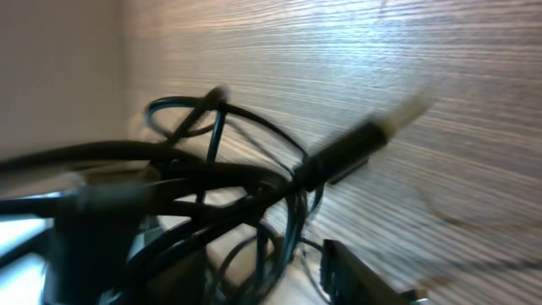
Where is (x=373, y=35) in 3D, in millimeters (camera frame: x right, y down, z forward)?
(77, -85, 200)

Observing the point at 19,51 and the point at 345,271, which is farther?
the point at 19,51

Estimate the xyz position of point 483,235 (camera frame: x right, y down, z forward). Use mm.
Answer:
(129, 50, 163)

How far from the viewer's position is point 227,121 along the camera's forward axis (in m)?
0.364

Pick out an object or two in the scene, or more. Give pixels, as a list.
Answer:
- cable strands (291, 211)

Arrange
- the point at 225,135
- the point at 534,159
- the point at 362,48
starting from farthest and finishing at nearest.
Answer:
the point at 225,135 > the point at 362,48 > the point at 534,159

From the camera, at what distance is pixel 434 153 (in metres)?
0.178

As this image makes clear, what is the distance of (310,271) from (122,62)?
28.09 inches

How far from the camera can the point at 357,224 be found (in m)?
0.229

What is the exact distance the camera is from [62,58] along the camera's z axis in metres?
0.655

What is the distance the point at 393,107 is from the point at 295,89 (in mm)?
97

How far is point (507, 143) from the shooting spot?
0.490 feet

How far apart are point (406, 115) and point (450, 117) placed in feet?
0.086

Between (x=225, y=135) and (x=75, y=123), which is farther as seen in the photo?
(x=75, y=123)

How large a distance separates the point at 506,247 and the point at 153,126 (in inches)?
23.27

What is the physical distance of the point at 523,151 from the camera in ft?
0.475

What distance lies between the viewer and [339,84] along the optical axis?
0.743 ft

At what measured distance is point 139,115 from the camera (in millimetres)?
661
